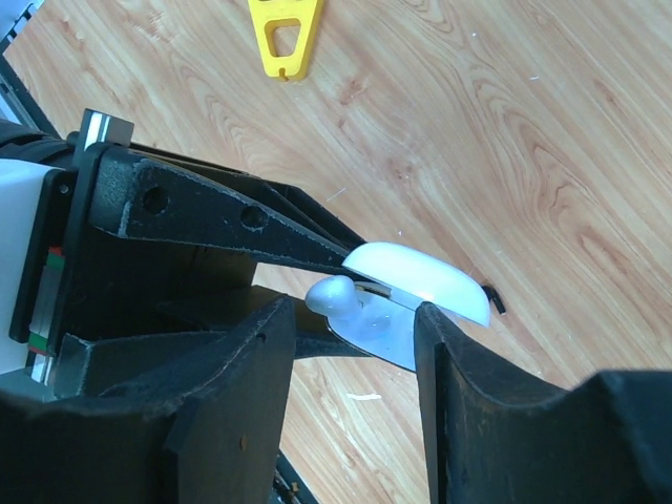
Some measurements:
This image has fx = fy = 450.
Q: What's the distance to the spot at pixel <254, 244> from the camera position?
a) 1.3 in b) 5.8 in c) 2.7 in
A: b
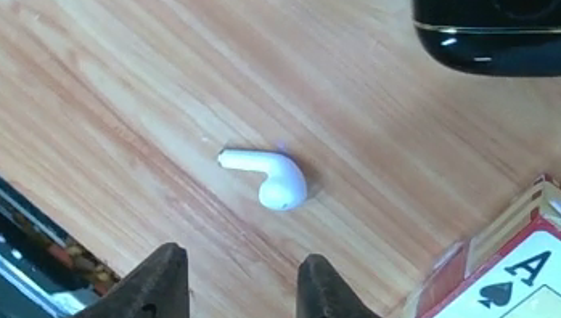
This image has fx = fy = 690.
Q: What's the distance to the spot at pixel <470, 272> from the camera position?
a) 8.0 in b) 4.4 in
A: a
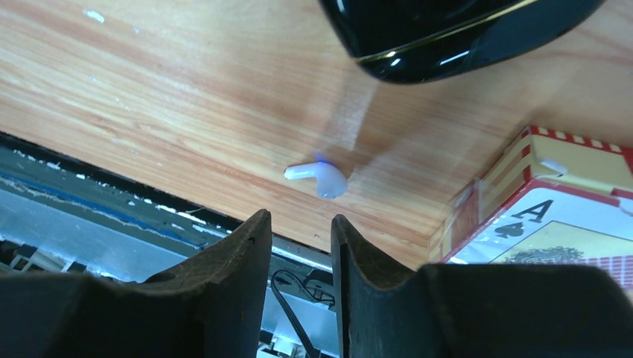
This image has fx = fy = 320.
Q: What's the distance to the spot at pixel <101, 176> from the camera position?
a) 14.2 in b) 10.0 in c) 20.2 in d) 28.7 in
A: b
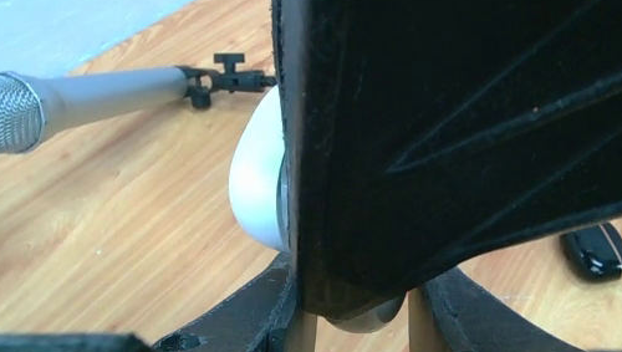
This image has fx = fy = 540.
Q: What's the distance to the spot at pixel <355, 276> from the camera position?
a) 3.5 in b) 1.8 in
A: a
